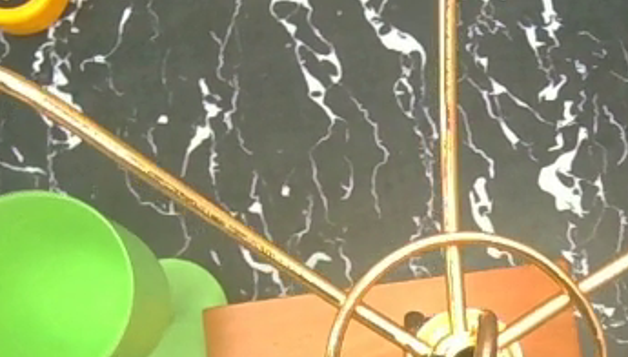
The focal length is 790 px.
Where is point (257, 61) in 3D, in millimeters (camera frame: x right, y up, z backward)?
(-33, 74, -540)

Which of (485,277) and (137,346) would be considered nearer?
(137,346)

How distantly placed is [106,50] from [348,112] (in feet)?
0.524

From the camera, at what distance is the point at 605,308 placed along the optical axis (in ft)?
1.520

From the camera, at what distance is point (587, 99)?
50.0cm

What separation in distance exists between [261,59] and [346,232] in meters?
0.127

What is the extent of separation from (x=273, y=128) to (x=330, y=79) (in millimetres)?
48

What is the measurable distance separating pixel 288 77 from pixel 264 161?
0.057 metres

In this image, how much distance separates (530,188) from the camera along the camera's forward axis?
1.610 feet

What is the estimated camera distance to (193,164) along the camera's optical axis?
0.529m

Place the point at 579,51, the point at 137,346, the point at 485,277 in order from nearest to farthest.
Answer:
the point at 137,346
the point at 485,277
the point at 579,51

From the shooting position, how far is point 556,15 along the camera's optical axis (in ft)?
1.698

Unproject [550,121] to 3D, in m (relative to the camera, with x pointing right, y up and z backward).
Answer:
(0.152, 0.038, -0.500)

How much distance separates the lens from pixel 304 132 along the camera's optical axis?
0.524m

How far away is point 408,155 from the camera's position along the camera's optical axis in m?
0.509

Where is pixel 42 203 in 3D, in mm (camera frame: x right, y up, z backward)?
(-108, -12, -358)

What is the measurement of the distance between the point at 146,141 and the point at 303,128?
9.8 centimetres

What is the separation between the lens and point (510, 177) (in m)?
0.495

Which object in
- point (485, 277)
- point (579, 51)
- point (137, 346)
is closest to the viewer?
point (137, 346)

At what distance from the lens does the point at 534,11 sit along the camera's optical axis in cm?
52.0

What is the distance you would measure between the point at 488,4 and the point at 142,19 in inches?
8.81

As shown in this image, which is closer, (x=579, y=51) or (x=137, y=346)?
(x=137, y=346)
